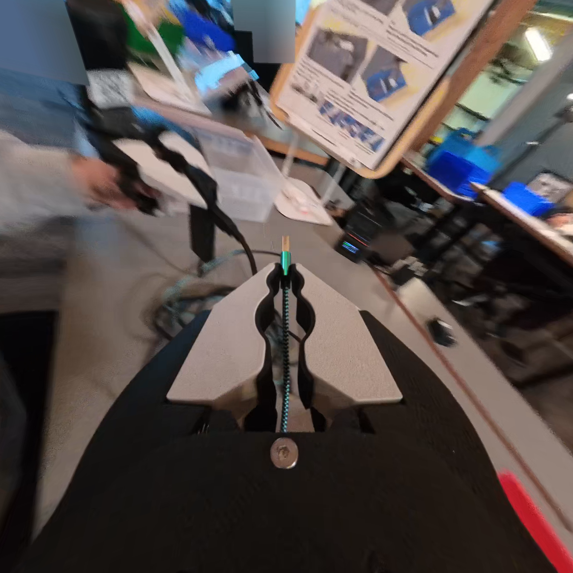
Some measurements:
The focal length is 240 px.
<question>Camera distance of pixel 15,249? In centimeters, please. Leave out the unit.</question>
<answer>100.5</answer>
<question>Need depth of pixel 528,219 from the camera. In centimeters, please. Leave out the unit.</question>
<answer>137.7</answer>
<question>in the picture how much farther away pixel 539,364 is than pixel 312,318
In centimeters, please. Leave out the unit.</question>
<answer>213.7</answer>
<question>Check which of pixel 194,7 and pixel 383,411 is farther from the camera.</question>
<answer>pixel 194,7</answer>
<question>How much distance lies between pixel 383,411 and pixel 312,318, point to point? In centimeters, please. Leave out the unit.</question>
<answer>4.0</answer>
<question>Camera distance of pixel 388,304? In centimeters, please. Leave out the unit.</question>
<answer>53.7</answer>
